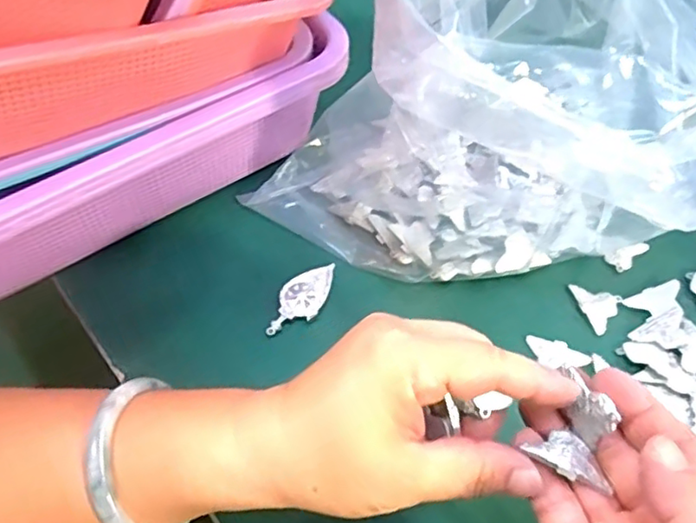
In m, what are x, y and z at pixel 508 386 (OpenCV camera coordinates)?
(0.060, 0.047, 0.230)

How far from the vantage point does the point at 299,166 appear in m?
0.439

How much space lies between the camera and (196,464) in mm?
234

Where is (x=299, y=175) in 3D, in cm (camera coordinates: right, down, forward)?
(-3.4, -6.1, 43.7)

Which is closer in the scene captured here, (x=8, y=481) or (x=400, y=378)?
(x=400, y=378)

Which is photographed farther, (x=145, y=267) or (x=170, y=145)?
(x=145, y=267)

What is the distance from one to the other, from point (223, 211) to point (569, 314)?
23.3 cm

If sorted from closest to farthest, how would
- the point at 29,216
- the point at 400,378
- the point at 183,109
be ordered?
the point at 400,378, the point at 29,216, the point at 183,109

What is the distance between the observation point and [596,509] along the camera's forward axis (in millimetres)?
232

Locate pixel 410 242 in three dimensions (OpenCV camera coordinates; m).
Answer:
(0.040, -0.012, 0.392)

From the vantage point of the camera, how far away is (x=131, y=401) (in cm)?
25.8

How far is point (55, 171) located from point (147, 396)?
0.454 feet

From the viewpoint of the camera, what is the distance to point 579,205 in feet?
1.346

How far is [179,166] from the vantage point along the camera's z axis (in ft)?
1.169

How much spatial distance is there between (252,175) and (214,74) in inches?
3.55

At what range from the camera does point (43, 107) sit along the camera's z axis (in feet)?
1.000

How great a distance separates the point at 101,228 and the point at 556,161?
30.1 cm

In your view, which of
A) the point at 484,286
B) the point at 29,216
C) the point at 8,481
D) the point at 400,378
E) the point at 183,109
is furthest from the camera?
the point at 484,286

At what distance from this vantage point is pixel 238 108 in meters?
0.353

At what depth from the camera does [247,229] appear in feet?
1.350

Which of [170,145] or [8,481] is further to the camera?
[170,145]

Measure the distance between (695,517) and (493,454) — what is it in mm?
67

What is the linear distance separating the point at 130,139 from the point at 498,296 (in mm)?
231
